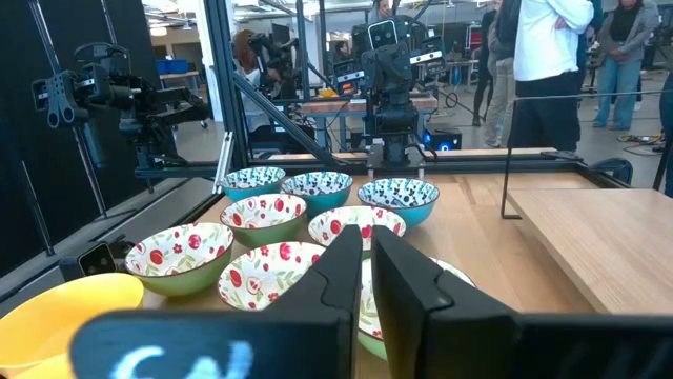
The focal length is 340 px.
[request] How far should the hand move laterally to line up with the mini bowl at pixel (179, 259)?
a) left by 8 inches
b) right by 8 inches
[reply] a) left by 8 inches
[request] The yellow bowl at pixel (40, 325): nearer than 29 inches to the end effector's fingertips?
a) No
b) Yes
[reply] b) Yes
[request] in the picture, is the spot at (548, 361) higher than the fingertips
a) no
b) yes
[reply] a) no
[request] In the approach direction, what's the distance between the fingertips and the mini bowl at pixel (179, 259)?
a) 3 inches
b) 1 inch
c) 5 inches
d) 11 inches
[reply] d) 11 inches
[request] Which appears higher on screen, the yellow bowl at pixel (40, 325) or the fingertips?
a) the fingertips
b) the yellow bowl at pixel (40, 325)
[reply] a) the fingertips
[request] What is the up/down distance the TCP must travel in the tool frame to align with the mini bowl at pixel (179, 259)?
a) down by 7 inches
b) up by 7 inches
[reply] a) down by 7 inches
